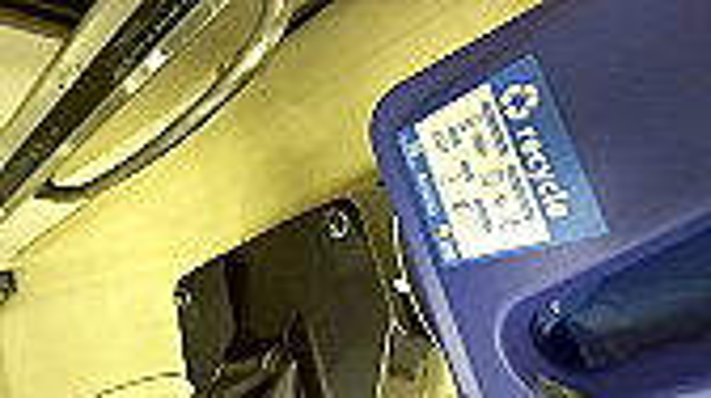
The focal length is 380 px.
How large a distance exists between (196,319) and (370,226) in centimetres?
55.8

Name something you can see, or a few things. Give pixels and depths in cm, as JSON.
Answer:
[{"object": "blue recycle bin", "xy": [594, 192], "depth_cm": 19.4}]

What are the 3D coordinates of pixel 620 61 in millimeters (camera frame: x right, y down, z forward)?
(129, -67, 186)

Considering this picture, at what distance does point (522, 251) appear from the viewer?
219mm

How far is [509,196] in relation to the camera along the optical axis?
0.726ft

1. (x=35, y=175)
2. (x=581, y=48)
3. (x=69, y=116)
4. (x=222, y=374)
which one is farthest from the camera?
(x=222, y=374)

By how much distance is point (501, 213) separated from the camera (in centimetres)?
22.6

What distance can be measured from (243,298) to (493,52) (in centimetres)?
82.6

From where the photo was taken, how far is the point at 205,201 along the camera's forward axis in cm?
136.1

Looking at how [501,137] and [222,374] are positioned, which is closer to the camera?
[501,137]

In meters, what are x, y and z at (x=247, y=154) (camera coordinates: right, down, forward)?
(-0.347, -0.144, 1.240)

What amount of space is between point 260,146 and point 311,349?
692 millimetres

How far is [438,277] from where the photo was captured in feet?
0.845

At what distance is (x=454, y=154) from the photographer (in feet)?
0.794

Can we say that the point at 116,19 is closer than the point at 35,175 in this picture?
Yes

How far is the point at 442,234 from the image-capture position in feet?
0.827

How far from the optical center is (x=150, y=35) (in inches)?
13.08

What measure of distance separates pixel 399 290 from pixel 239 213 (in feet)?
2.490
